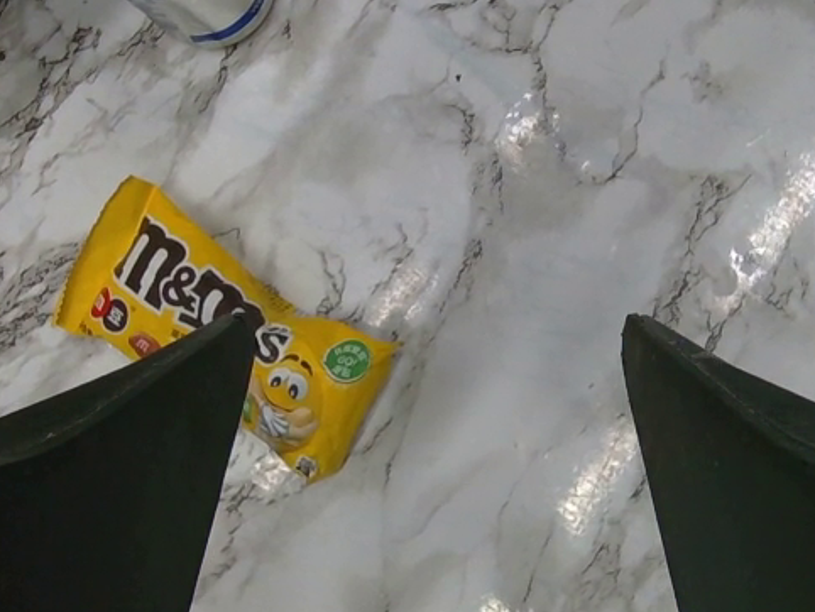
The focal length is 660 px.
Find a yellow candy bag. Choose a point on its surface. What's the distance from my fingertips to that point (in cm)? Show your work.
Where the fingertips would meet: at (434, 331), depth ≈ 14.9 cm
Yellow candy bag: at (151, 281), depth ≈ 23.9 cm
Forward = object depth − fingertip depth = 23.9 − 14.9 = 9.0 cm
Right of the fingertips ≈ -10.7 cm
Down from the fingertips ≈ -0.7 cm
Distance = √(forward² + right² + down²) = √(9.0² + (-10.7)² + (-0.7)²) = 14.0 cm
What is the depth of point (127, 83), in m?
0.270
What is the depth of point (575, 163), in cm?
25.8
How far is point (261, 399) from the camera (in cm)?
23.0
